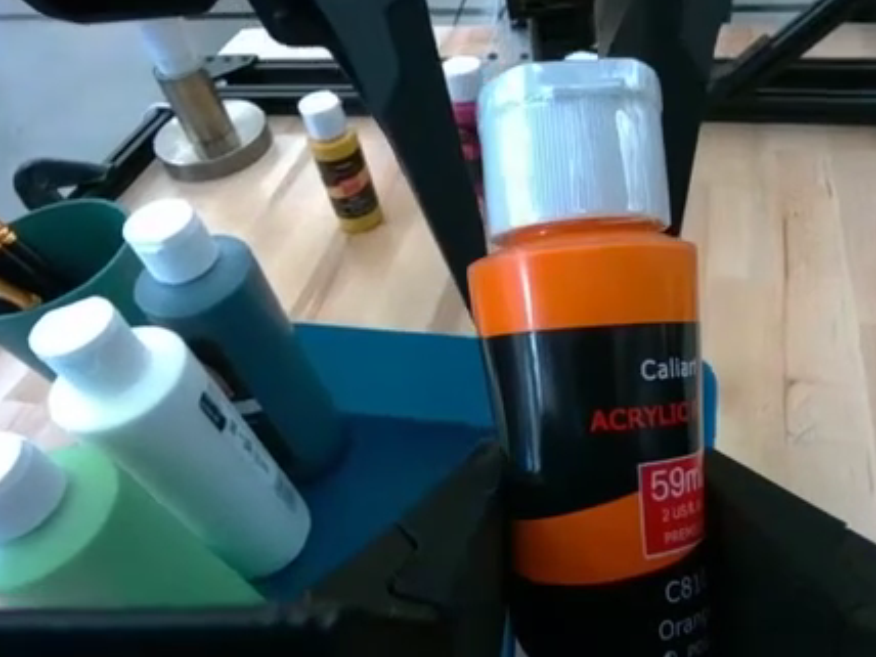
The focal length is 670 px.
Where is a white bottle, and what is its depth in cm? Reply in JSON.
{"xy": [138, 400], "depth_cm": 22.8}
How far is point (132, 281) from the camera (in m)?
0.318
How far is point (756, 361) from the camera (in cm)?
38.7
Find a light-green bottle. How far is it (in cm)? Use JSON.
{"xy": [66, 541], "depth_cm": 19.5}
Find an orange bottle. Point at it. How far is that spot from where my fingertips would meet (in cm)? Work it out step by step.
Where the fingertips would meet: pixel (599, 469), depth ≈ 11.0 cm
Orange bottle: pixel (584, 283), depth ≈ 8.1 cm
Forward = object depth - fingertip depth = 8.1 - 11.0 = -2.9 cm
Right of the fingertips ≈ -0.4 cm
Down from the fingertips ≈ -2.8 cm
Total distance = √(forward² + right² + down²) = √((-2.9)² + (-0.4)² + (-2.8)²) = 4.1 cm
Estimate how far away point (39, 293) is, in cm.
34.0
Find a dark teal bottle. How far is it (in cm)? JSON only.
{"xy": [207, 297], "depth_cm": 26.2}
